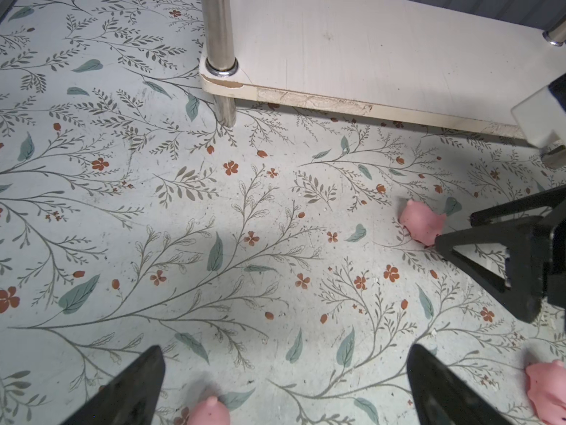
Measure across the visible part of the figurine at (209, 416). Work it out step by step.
Real size ~ 2.6 cm
Opposite edges: (189, 416), (229, 416)
Size in pixels = 229 - 189 = 40 px
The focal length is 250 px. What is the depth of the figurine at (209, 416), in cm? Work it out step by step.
Depth = focal length * real size / size in pixels = 250 * 2.6 / 40 = 16.2 cm
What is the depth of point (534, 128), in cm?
15.3
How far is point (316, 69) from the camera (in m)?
0.25
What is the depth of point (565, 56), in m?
0.35
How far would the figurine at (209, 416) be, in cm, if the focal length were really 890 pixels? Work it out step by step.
Depth = focal length * real size / size in pixels = 890 * 2.6 / 40 = 57.9 cm
